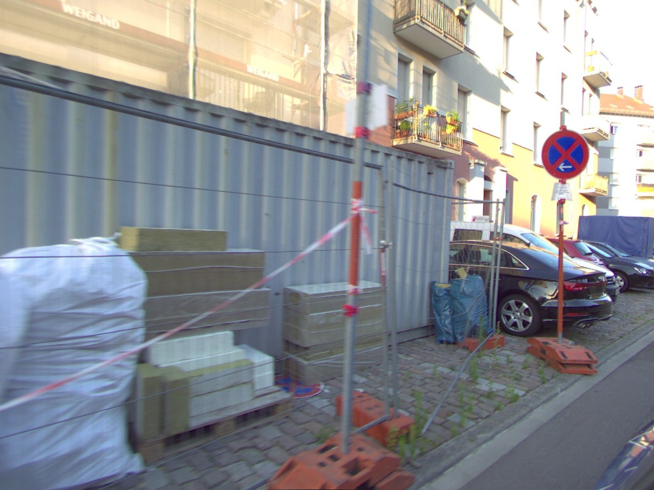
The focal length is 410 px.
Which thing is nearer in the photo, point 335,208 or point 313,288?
point 313,288

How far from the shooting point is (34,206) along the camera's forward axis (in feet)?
9.07

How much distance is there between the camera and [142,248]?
2.87 meters

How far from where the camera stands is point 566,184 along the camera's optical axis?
23927 mm

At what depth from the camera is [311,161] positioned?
443 cm

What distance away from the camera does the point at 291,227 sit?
4258mm

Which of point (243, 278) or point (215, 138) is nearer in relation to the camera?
point (243, 278)

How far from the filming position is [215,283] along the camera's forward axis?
10.7 ft

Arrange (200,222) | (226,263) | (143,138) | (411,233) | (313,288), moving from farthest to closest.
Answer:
1. (411,233)
2. (313,288)
3. (200,222)
4. (143,138)
5. (226,263)

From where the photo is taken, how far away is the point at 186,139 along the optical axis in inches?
137

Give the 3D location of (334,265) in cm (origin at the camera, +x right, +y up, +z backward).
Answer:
(9, -23, -472)

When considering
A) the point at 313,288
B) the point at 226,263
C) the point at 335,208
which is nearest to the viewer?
the point at 226,263

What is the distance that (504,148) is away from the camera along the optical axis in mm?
18214

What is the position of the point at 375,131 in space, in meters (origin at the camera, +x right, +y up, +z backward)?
(0.26, 0.60, -2.22)

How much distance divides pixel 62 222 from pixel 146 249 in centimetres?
66

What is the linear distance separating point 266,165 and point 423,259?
9.39ft

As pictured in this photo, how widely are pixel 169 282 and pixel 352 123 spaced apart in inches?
65.8

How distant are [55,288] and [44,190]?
3.45ft

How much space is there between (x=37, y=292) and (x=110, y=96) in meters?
1.18

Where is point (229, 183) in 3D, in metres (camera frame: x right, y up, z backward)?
(-0.89, 0.54, -3.68)

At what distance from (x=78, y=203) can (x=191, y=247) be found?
0.86 m

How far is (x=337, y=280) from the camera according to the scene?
15.4 feet

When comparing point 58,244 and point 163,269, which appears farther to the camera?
point 163,269
